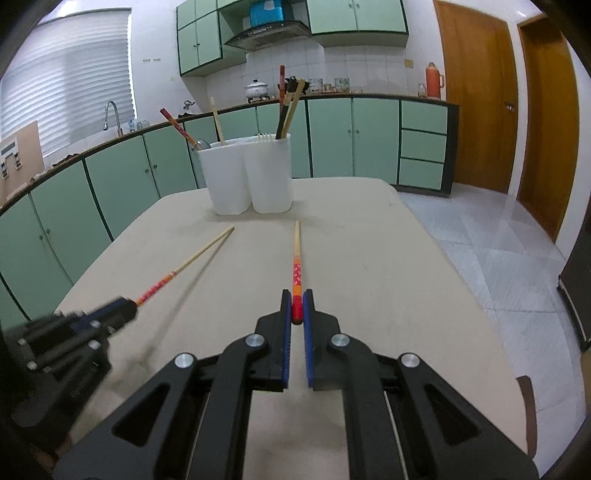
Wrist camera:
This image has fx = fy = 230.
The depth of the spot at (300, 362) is 15.3 centimetres.
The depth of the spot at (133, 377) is 13.3 centimetres.
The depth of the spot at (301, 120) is 164.0 centimetres.
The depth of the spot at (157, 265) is 27.1 centimetres.
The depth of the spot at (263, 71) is 191.9 centimetres.
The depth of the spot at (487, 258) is 90.8 centimetres.
